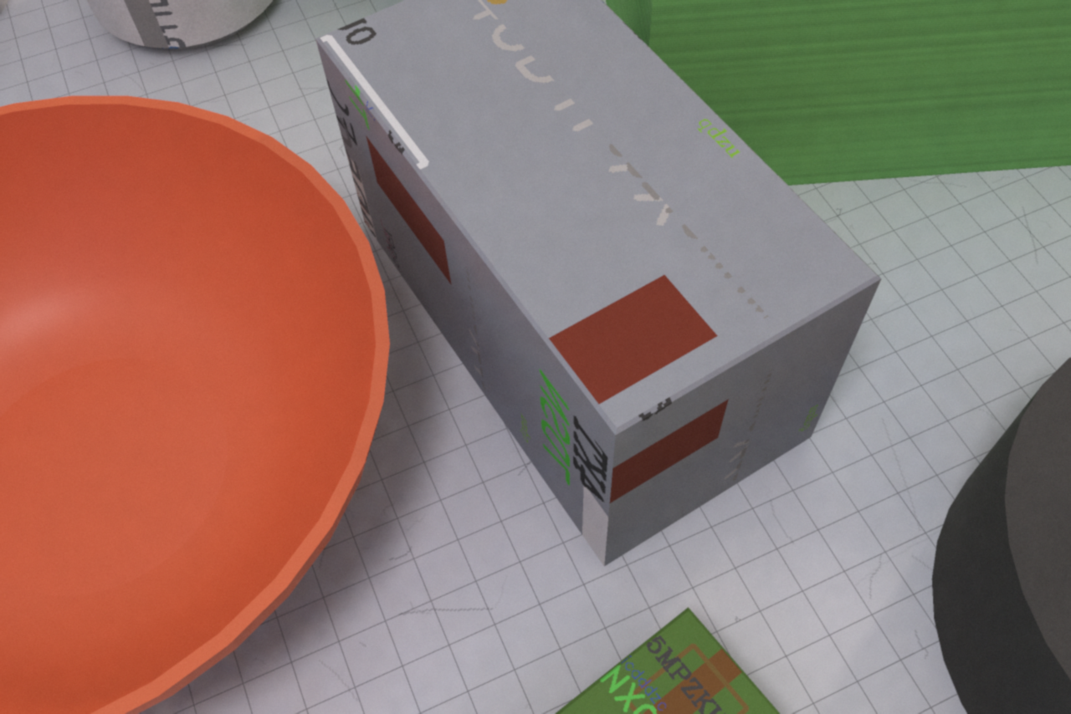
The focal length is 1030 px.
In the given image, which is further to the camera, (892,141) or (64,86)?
(64,86)

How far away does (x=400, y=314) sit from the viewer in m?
0.289

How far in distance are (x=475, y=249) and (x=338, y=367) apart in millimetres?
58

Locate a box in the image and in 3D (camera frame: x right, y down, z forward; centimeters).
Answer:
[595, 250], at (1.2, -2.2, 21.0)

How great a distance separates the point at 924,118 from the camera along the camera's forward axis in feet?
0.947

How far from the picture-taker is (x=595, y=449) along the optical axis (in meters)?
0.205

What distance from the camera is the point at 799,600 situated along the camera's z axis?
0.244m

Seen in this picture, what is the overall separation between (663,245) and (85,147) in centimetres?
15.9

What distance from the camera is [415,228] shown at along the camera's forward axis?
0.250m

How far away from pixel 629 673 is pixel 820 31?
163mm

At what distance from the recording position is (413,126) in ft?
0.751

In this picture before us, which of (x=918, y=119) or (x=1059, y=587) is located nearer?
(x=1059, y=587)

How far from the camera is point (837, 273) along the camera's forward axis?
0.205m

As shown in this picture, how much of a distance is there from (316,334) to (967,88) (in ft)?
0.611

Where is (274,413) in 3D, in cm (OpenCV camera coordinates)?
(-6.7, 1.5, 26.5)

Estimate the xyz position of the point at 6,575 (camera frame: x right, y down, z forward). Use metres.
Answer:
(-0.127, 0.053, 0.248)

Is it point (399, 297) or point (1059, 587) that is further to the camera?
point (399, 297)

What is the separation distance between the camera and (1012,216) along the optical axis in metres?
0.301
